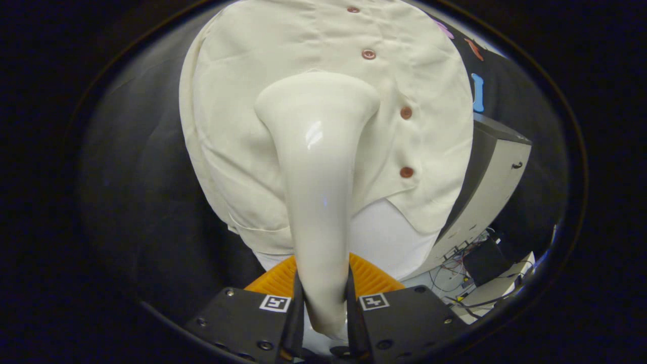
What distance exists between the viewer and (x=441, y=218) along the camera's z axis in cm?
21.9

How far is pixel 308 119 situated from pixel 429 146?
147 mm

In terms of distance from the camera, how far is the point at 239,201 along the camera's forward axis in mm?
168

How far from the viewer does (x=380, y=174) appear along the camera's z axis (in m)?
0.17

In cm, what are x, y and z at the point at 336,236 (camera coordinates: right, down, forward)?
(0.6, 3.5, 10.0)

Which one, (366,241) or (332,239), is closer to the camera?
(332,239)

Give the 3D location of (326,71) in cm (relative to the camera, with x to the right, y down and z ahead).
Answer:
(-0.1, -12.1, 11.3)

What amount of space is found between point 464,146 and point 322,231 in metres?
0.22

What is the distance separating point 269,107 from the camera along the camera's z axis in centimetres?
10.7

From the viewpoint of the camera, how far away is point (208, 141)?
0.13 m

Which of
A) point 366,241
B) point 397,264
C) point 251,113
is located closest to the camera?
point 251,113

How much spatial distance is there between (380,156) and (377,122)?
0.04m

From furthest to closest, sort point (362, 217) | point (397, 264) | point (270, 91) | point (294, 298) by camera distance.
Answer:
point (397, 264) > point (362, 217) > point (270, 91) > point (294, 298)

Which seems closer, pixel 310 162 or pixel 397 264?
pixel 310 162

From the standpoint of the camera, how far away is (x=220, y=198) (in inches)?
7.89

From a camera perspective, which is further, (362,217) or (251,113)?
(362,217)

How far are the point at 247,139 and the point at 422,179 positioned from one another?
200 mm

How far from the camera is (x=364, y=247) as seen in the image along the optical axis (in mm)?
229

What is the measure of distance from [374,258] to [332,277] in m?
0.18

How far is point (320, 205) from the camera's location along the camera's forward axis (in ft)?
0.32

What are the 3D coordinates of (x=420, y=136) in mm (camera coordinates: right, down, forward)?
(103, -66, 154)

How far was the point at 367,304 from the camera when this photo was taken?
0.06 metres

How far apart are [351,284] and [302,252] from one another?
42mm
